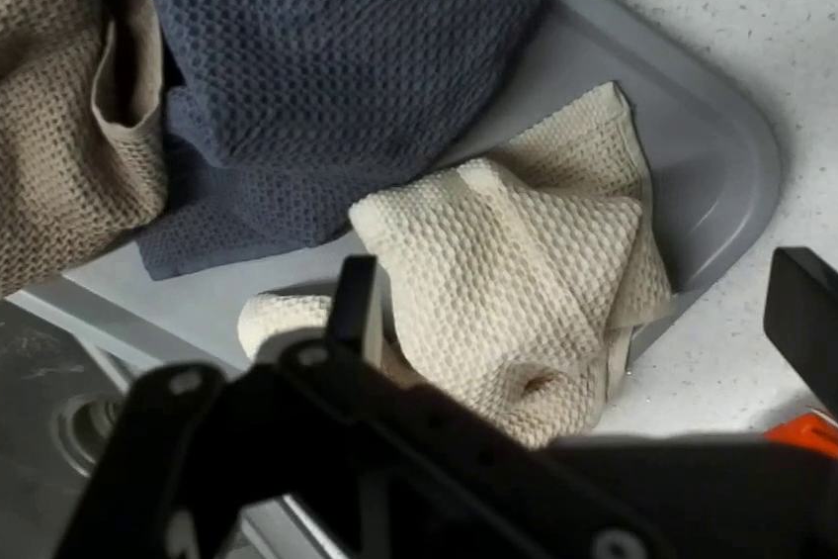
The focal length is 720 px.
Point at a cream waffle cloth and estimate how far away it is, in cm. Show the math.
Location: (513, 242)
Edge pixels: (401, 349), (651, 230)
Apparent size = sqrt((651 - 401)**2 + (349 - 230)**2) = 277 px
Physical size ~ 12.0 cm
Depth = focal length * physical size / apparent size = 720 * 12.0 / 277 = 31.2 cm
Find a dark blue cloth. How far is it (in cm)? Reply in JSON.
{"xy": [346, 17], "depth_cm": 26.7}
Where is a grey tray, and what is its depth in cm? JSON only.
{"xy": [152, 322], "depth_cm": 41.1}
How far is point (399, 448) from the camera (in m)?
0.09
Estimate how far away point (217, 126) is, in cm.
25.1
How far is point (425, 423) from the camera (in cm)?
9.1
